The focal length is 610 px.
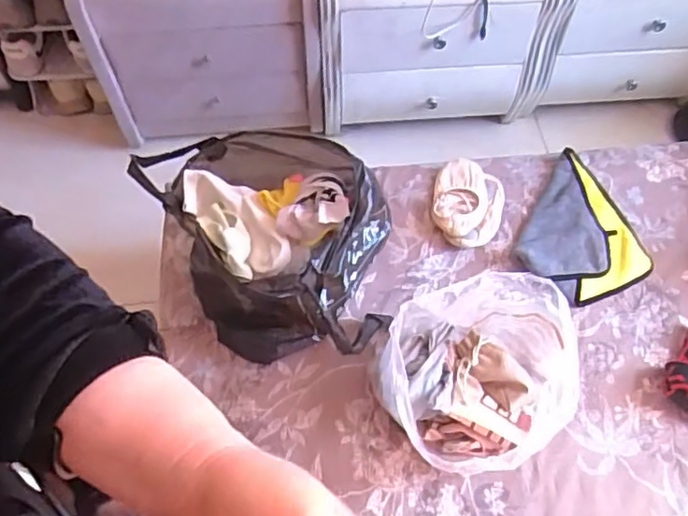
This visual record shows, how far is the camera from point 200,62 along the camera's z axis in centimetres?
132.2

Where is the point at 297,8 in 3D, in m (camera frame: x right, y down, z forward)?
(-0.094, -0.512, 1.268)

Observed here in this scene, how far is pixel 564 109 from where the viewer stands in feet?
5.204

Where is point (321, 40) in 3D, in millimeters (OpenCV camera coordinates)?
(-48, -468, 1325)

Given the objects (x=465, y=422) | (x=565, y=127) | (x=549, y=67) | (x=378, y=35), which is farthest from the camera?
(x=565, y=127)

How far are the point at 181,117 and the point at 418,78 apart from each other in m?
0.566

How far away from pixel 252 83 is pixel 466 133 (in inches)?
23.10

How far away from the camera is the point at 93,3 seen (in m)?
1.220

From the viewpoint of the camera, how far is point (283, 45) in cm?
130.6

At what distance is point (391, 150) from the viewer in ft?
5.484

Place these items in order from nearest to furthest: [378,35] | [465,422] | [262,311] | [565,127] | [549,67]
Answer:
[465,422] → [262,311] → [378,35] → [549,67] → [565,127]

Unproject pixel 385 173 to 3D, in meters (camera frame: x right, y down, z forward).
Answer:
(0.073, -0.147, 1.057)

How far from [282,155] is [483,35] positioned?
2.195ft

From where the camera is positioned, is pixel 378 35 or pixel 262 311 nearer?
pixel 262 311

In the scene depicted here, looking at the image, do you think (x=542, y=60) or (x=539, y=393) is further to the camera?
(x=542, y=60)

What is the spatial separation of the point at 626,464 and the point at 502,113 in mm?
956

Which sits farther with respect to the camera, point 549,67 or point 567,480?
point 549,67

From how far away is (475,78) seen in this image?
139.4cm

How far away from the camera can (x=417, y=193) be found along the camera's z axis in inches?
40.33

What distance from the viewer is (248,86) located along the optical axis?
1392mm

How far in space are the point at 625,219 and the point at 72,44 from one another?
1.218 meters

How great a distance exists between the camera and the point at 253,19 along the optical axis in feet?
4.184

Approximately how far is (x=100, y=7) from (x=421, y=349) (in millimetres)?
946
